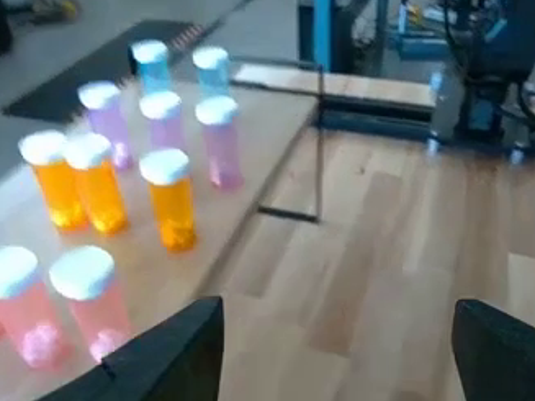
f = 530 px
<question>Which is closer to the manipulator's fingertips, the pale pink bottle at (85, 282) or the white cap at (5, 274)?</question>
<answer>the pale pink bottle</answer>
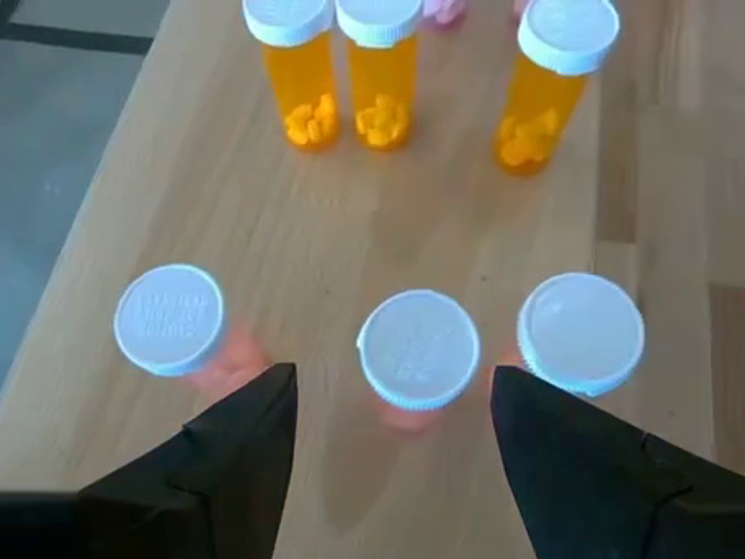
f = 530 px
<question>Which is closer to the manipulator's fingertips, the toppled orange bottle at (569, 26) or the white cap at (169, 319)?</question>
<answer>the white cap</answer>
